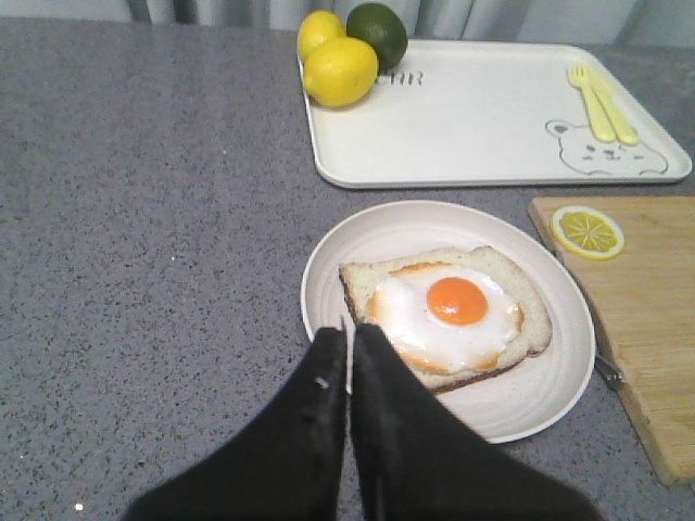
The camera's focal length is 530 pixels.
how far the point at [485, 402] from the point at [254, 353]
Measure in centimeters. 15.2 cm
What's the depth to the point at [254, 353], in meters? 0.351 m
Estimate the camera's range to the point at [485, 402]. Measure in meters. 0.341 m
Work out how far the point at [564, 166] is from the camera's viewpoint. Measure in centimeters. 53.8 cm
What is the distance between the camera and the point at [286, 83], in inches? 22.8 in
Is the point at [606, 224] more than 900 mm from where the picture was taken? no
